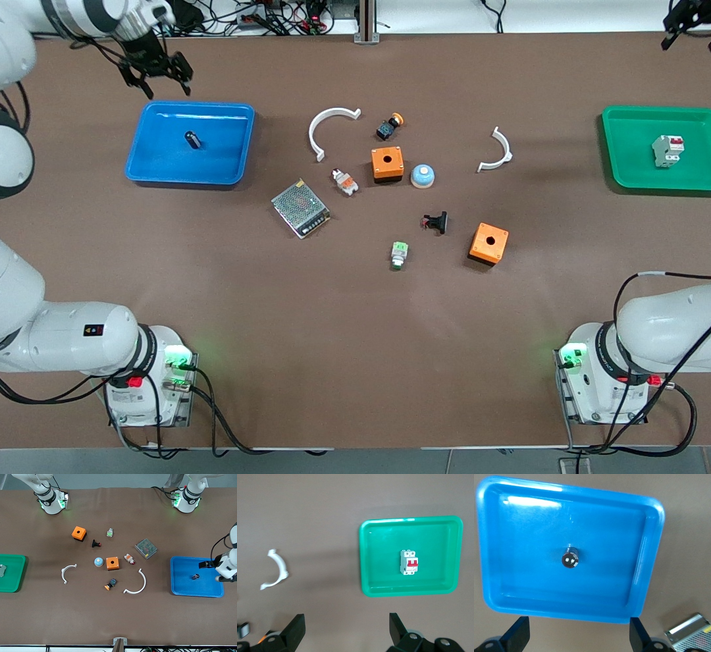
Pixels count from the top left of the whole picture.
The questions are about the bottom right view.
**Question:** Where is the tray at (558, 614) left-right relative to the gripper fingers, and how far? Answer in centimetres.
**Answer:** 5.7cm left or so.

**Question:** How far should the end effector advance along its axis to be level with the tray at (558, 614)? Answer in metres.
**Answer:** Around 0.193m forward.

